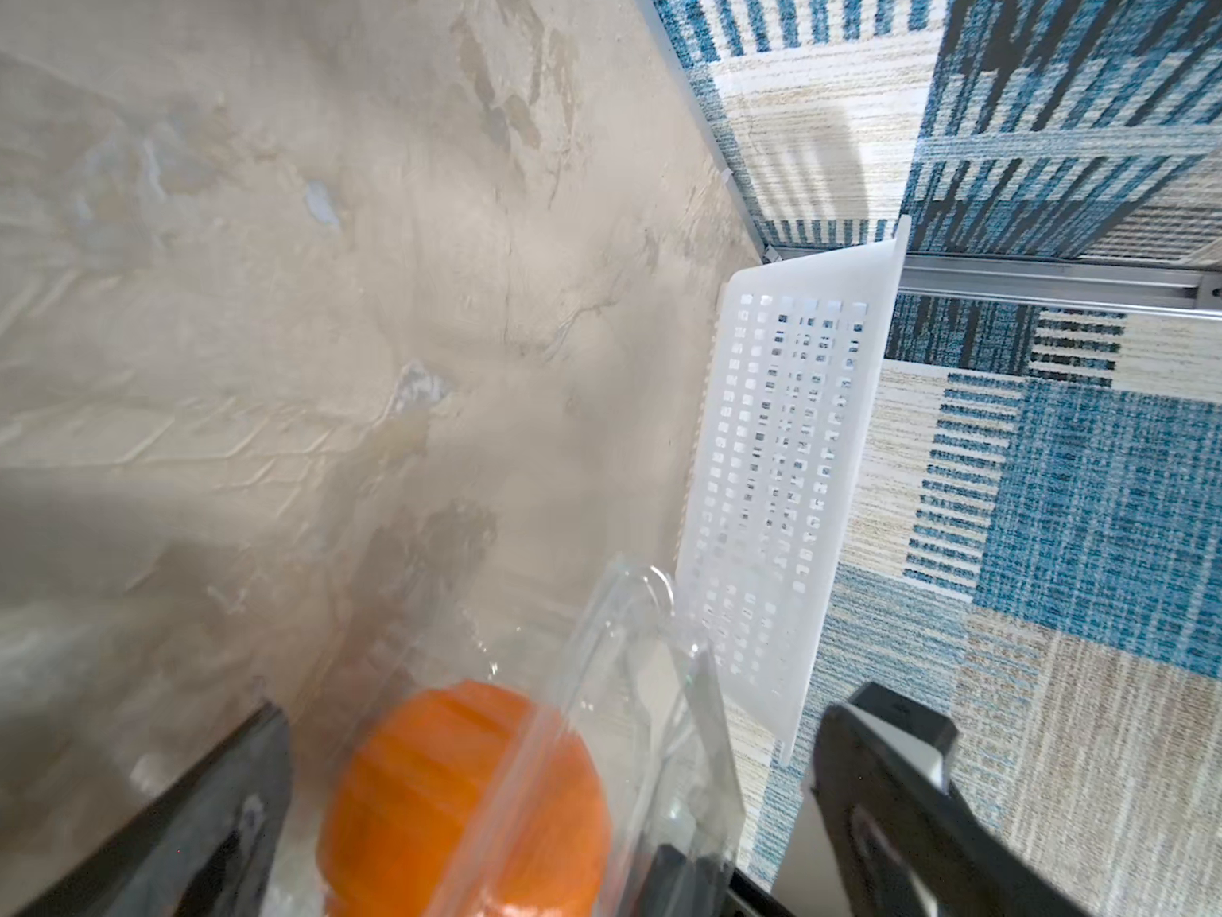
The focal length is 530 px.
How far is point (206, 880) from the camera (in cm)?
6.9
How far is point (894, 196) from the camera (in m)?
0.42
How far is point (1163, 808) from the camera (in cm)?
46.5
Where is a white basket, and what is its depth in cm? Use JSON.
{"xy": [806, 312], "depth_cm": 33.8}
